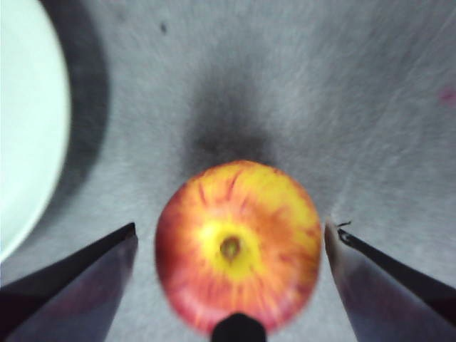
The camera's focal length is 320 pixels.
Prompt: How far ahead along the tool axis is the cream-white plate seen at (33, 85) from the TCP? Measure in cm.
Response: Roughly 6.6 centimetres.

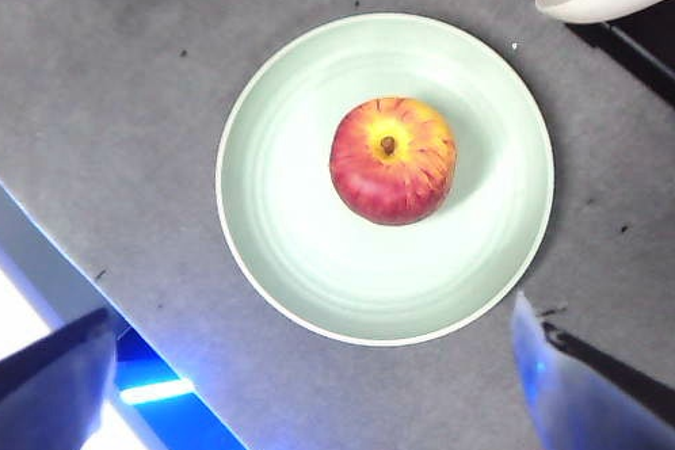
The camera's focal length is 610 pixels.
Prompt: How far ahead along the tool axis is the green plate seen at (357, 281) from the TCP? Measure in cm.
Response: Roughly 22.2 centimetres.

